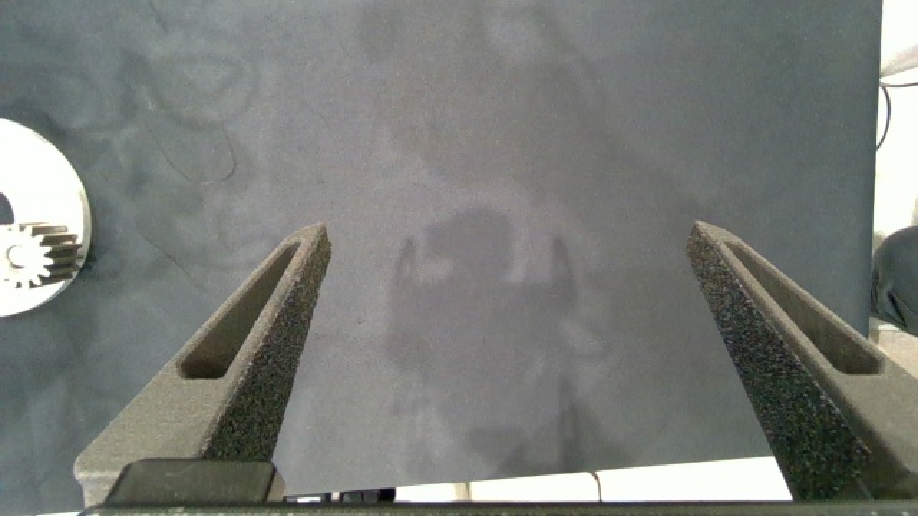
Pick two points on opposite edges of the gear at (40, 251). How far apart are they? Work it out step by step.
Physical size ≈ 4.1 cm
Edges: (40, 224), (40, 285)
Apparent size = 285 - 224 = 61 px
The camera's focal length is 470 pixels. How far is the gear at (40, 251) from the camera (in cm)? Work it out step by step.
Distance from the camera = focal length * physical size / apparent size = 470 * 4.1 / 61 = 31.6 cm
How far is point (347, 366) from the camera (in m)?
0.340
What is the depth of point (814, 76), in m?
0.329
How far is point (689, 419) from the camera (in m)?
0.355
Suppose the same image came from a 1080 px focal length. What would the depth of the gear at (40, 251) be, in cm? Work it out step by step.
Distance from the camera = focal length * physical size / apparent size = 1080 * 4.1 / 61 = 72.6 cm
